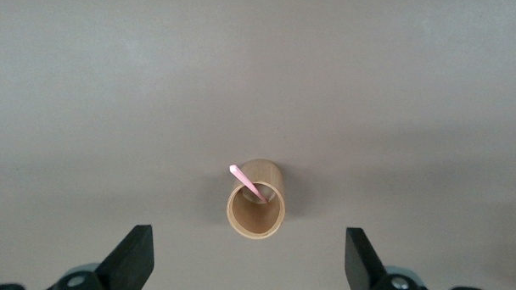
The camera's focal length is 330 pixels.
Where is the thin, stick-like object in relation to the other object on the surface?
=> It is inside the round, open-topped holder, with one end poking out over the rim.
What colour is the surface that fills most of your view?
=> Greyish beige
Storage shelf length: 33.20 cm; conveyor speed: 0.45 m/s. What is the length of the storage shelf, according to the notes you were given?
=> The storage shelf is 33.20 cm long.
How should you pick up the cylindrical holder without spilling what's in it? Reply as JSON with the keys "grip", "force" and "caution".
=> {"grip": "close both fingers around the outside walls", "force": "gentle but firm", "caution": "keep it from tipping and avoid hitting the item sticking out of the top"}
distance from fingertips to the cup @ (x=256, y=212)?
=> The gap is 14.7 inches.
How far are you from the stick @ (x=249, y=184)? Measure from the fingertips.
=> roughly 10.5 inches
